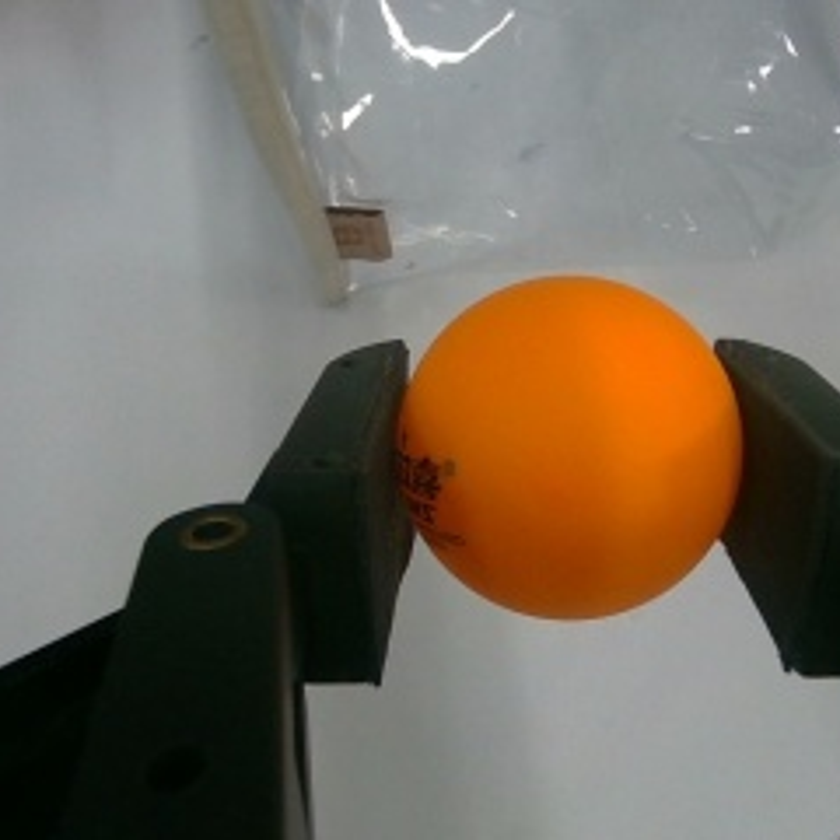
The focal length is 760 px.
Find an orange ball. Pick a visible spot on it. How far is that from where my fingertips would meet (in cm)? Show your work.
Where the fingertips would meet: pixel (566, 463), depth ≈ 11.2 cm
Orange ball: pixel (572, 411), depth ≈ 8.5 cm
Forward = object depth - fingertip depth = 8.5 - 11.2 = -2.7 cm
Right of the fingertips ≈ -0.1 cm
Down from the fingertips ≈ -0.7 cm
Straight-line distance = √(forward² + right² + down²) = √((-2.7)² + (-0.1)² + (-0.7)²) = 2.8 cm
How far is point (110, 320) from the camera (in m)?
0.281
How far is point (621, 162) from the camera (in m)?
0.290
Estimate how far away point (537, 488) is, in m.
0.085
